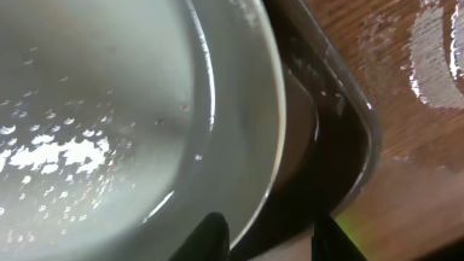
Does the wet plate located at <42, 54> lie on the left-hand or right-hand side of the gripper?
left

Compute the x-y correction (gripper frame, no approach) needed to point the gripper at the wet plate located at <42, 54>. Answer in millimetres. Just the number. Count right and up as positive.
[-49, 43]

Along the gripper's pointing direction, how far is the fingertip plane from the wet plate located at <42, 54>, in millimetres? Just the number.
8

